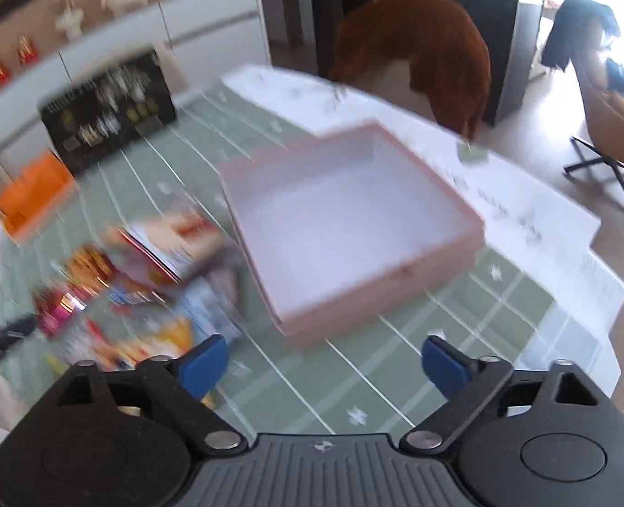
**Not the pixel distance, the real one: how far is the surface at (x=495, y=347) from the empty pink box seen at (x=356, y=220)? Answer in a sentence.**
The distance of the surface at (x=495, y=347) from the empty pink box seen at (x=356, y=220) is about 0.20 m.

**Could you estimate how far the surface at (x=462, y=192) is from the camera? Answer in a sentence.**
The camera is separated from the surface at (x=462, y=192) by 0.39 m.

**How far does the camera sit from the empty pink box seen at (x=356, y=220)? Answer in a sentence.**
Seen from the camera, the empty pink box seen at (x=356, y=220) lies at a depth of 0.37 m.

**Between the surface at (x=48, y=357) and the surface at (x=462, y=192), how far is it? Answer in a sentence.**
Between the surface at (x=462, y=192) and the surface at (x=48, y=357), the distance is 0.54 m.

